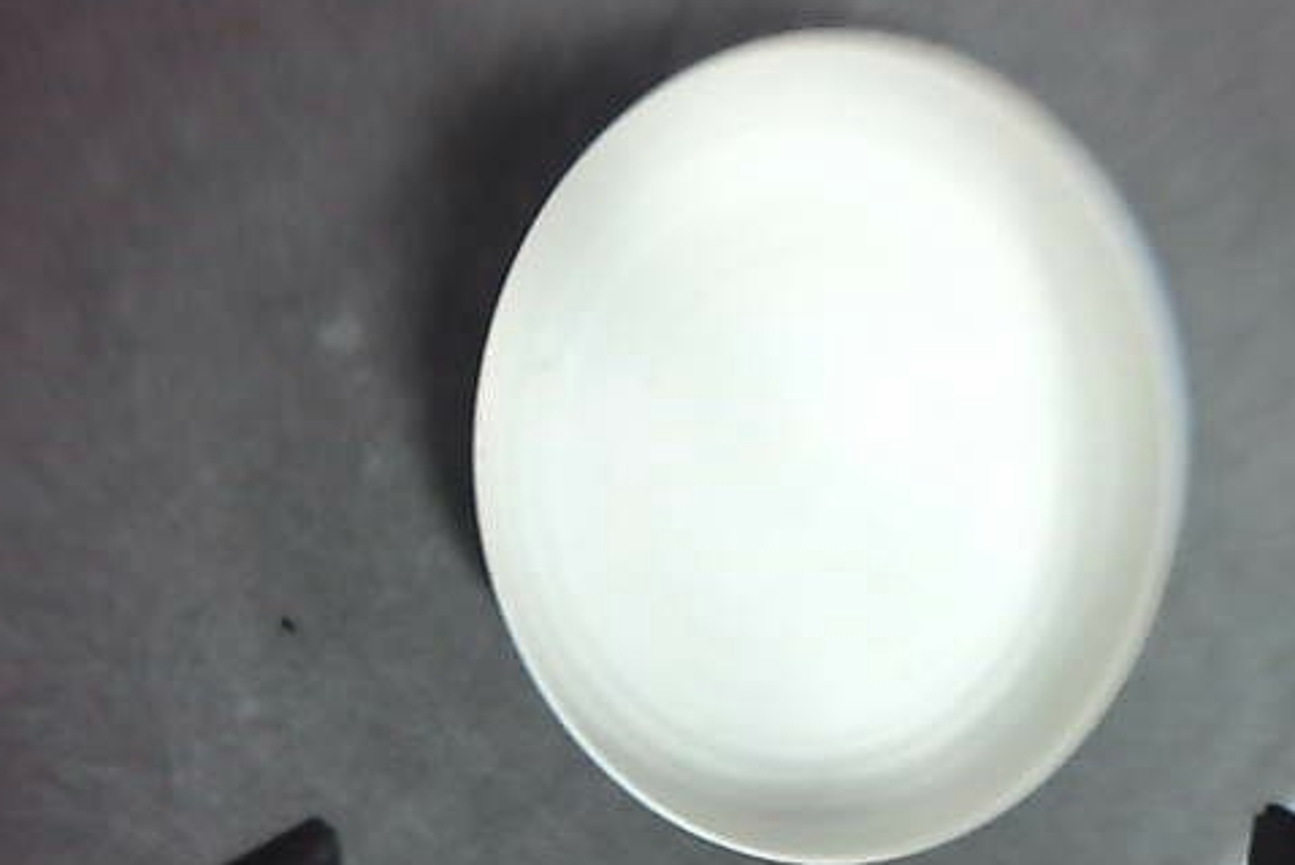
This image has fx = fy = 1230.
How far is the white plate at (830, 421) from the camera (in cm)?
31.6
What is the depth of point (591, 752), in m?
0.301
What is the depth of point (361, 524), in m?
0.300
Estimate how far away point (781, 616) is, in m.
0.336
